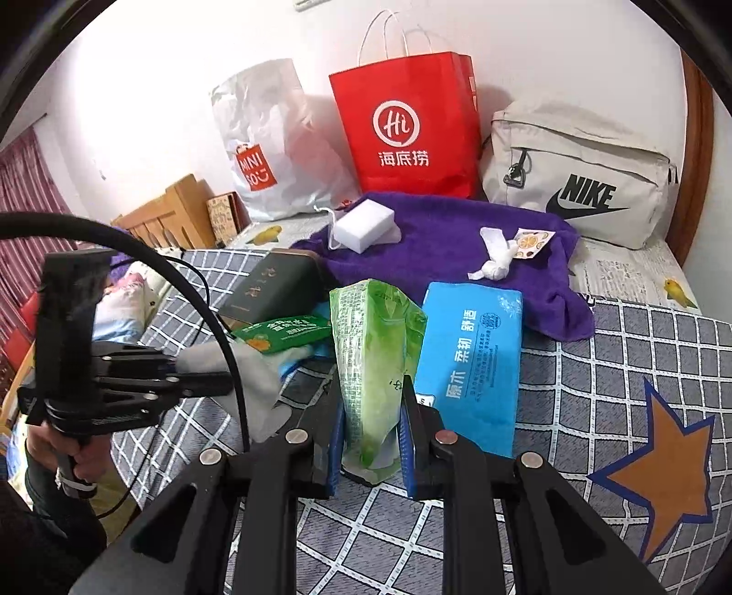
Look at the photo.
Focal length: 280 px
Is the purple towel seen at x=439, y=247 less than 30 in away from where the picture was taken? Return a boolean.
True
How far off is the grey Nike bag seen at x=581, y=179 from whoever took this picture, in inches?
11.3
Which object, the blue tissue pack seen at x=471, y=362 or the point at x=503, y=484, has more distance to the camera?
blue tissue pack seen at x=471, y=362
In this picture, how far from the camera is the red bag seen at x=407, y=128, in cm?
38.7
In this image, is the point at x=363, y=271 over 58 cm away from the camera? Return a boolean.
False
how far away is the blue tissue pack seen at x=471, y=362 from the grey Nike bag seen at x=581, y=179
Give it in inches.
13.4
